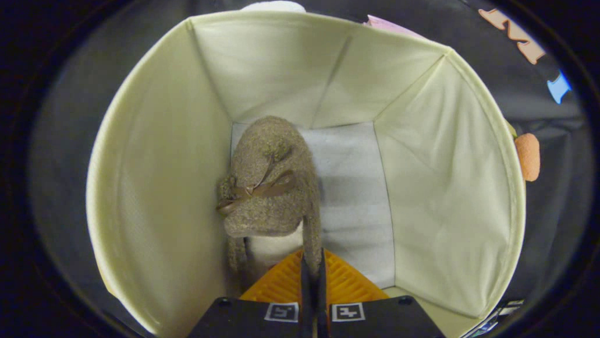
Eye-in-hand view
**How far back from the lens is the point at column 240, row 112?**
0.173 metres

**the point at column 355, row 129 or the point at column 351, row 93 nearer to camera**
the point at column 351, row 93

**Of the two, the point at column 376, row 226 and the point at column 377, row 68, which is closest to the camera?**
the point at column 377, row 68

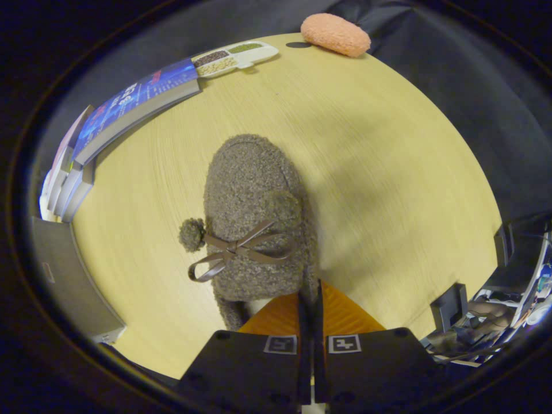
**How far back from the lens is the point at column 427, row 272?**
0.146 metres

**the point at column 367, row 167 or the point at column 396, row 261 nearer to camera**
the point at column 396, row 261

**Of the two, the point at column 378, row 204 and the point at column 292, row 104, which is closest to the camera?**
the point at column 378, row 204

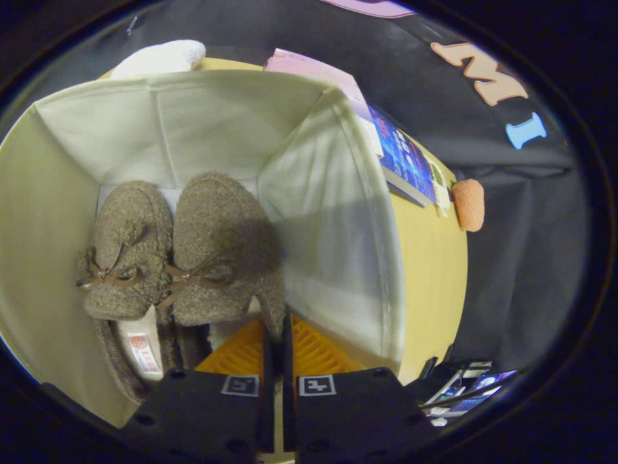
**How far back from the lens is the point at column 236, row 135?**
0.128 metres

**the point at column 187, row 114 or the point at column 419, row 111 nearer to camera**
the point at column 187, row 114

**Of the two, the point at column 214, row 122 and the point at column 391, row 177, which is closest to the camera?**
the point at column 214, row 122

